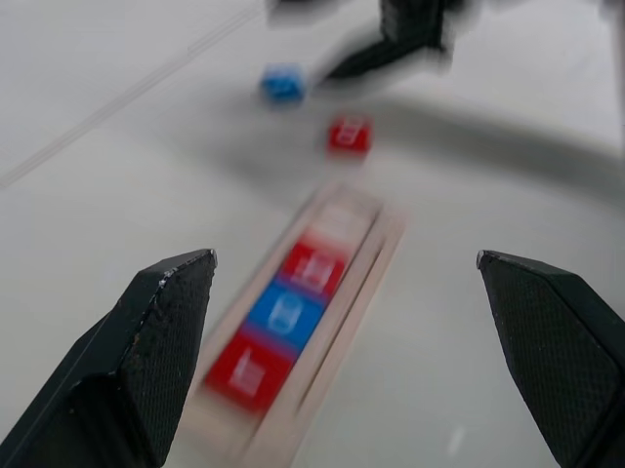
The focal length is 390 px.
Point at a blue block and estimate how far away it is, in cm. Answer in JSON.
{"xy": [287, 317], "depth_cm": 19.3}
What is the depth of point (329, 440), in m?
0.165
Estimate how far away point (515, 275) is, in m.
0.085
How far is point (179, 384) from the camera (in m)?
0.077
